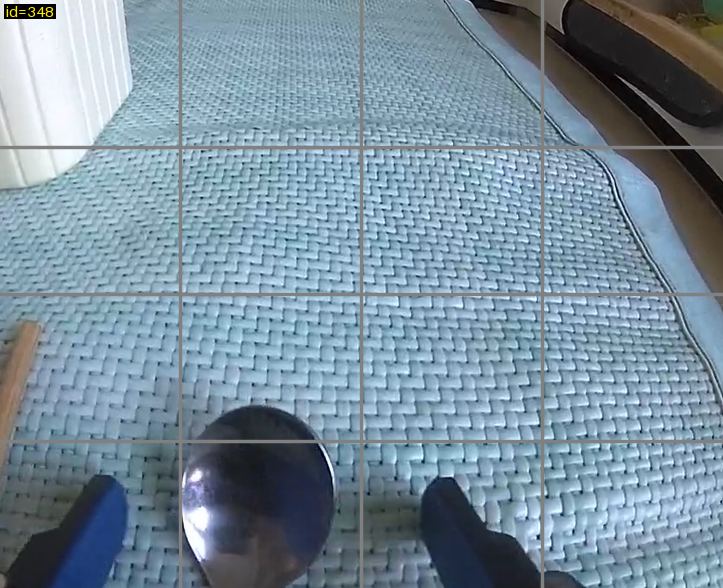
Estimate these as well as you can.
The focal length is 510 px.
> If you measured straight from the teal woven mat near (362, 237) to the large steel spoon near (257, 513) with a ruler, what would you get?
Looks like 0.118 meters.
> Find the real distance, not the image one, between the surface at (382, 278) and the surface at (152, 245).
~0.084 meters
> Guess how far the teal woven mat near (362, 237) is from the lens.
The teal woven mat near (362, 237) sits about 0.193 meters away.
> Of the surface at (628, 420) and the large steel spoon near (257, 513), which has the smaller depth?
Should be the large steel spoon near (257, 513).
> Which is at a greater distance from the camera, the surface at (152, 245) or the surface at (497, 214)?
The surface at (497, 214), it's more distant.
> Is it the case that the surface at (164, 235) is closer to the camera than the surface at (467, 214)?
yes
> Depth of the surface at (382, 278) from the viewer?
The depth is 0.179 meters.
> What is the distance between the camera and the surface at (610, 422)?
The surface at (610, 422) sits about 0.148 meters away.
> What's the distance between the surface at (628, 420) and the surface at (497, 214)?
They're about 0.105 meters apart.
